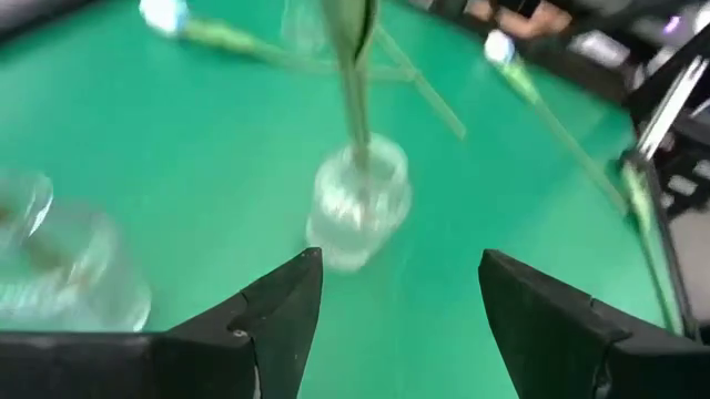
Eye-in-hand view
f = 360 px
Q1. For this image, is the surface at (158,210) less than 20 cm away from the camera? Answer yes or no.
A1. no

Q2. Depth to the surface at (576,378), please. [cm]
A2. 6.6

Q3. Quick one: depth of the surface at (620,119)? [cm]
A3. 62.5

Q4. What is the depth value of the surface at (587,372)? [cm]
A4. 6.4

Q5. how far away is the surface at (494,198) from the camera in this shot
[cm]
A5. 41.0

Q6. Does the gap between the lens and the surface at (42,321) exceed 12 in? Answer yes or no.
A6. no

